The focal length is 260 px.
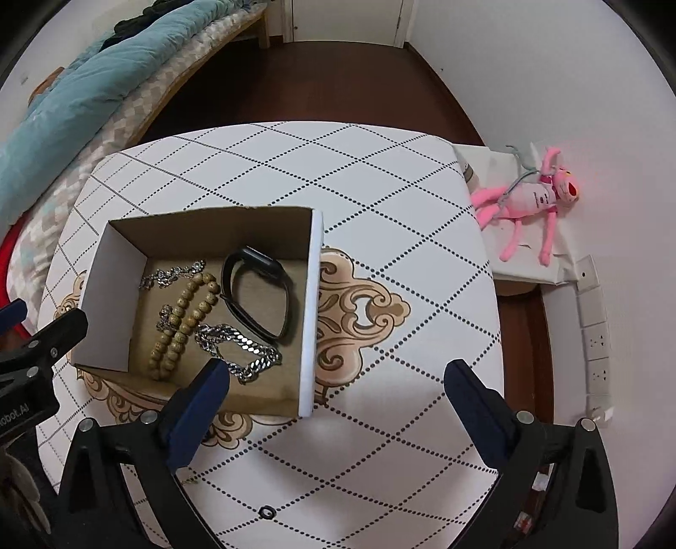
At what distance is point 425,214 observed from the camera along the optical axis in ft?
0.813

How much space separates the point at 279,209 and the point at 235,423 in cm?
16.1

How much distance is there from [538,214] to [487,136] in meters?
0.497

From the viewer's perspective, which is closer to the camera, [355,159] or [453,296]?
[453,296]

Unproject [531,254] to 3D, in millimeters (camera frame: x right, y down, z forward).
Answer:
(500, -59, 539)

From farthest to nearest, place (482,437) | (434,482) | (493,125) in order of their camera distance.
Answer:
1. (493,125)
2. (434,482)
3. (482,437)

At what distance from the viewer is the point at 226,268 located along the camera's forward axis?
0.623ft

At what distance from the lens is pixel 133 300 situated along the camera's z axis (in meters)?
0.187

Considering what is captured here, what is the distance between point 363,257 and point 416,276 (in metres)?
0.049

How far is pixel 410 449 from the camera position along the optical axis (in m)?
0.166

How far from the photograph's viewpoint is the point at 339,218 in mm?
238

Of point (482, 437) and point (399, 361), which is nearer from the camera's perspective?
point (482, 437)

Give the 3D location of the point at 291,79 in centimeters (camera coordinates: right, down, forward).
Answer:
(-24.6, -106.2, 110.9)

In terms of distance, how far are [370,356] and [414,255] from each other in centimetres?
9.8

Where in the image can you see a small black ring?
(267,512)

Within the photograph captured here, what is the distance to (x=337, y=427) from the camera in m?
0.171

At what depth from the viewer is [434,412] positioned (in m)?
0.178

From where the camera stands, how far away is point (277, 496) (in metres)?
0.144

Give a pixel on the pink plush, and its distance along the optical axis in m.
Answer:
[530,195], 0.519 m
